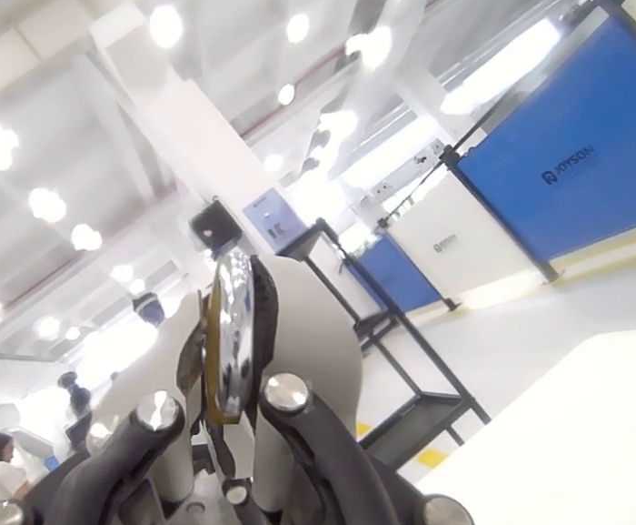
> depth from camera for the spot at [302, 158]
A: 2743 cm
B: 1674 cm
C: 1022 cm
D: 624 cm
D: 624 cm
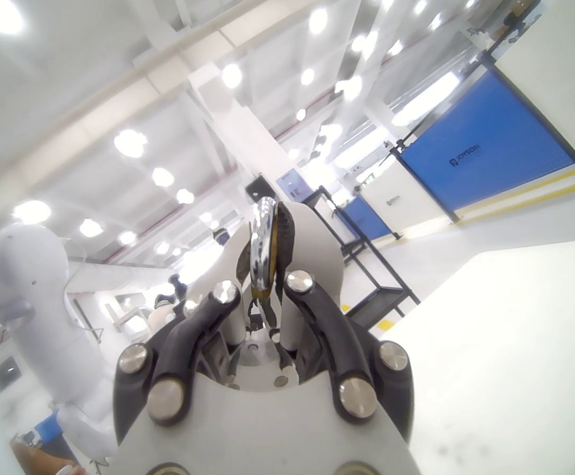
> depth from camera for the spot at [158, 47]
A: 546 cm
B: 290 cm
B: 290 cm
